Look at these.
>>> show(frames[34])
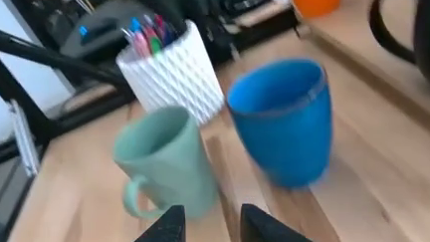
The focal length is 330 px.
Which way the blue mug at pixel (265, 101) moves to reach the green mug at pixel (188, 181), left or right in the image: left.
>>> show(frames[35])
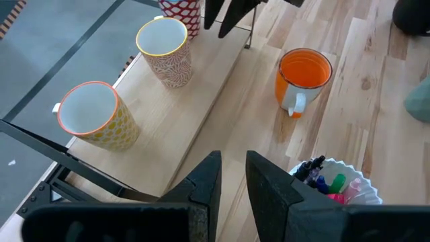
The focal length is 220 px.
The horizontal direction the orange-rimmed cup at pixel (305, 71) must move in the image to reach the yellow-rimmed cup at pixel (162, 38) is left.
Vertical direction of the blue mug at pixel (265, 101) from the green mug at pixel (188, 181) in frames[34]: up
